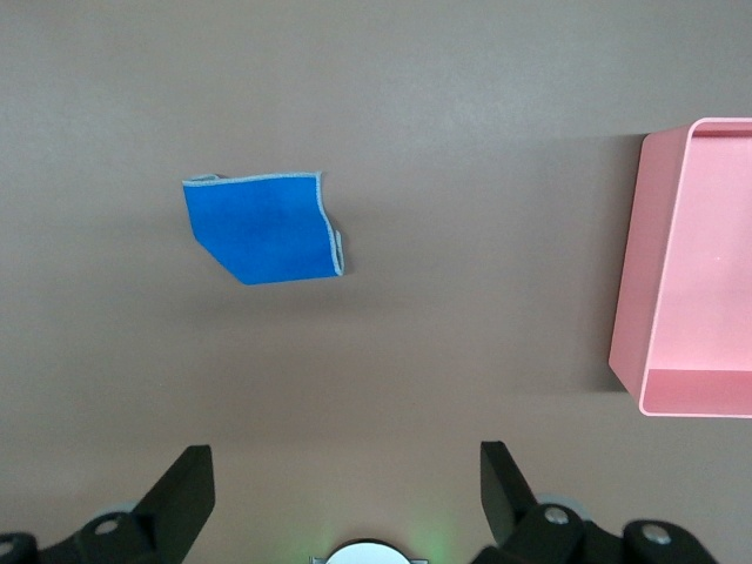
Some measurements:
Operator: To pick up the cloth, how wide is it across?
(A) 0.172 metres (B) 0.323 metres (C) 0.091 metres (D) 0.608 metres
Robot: (A)
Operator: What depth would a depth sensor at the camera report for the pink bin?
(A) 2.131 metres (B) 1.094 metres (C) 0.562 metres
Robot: (C)
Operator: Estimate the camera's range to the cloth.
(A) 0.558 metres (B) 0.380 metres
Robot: (A)
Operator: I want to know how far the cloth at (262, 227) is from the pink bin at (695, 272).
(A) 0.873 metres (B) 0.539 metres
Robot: (B)
